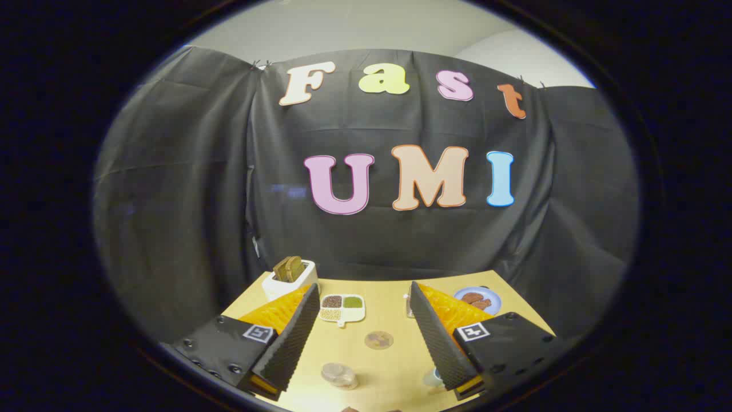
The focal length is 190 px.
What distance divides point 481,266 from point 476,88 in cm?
113.3

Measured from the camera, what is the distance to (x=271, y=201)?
815 mm

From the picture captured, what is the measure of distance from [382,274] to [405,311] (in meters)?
0.330

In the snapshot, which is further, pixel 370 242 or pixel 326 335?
pixel 370 242

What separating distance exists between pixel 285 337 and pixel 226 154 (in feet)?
3.009

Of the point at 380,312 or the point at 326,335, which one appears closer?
the point at 326,335

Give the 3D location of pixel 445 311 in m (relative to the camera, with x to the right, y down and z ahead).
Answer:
(0.046, 0.068, 0.092)

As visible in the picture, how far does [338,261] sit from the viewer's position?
871mm

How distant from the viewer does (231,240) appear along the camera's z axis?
690mm

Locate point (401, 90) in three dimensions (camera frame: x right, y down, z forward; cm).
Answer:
(15.0, -68.0, 70.8)

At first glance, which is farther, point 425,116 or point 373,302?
point 425,116

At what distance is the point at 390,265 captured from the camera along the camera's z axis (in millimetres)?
863

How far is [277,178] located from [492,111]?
1.195 m

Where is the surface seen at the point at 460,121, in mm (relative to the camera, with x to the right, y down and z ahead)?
(437, -507, 727)

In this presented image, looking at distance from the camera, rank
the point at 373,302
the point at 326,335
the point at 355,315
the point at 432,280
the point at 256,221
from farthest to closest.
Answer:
the point at 256,221
the point at 432,280
the point at 373,302
the point at 355,315
the point at 326,335

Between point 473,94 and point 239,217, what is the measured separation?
1.400 m

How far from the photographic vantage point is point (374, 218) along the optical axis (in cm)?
82.2

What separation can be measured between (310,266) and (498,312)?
708 millimetres

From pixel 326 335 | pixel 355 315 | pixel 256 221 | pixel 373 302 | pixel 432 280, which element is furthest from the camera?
pixel 256 221

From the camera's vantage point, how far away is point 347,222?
83.1 cm

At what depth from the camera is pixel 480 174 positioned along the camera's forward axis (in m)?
0.769

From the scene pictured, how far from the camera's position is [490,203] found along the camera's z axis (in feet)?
2.588

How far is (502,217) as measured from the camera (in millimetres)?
796
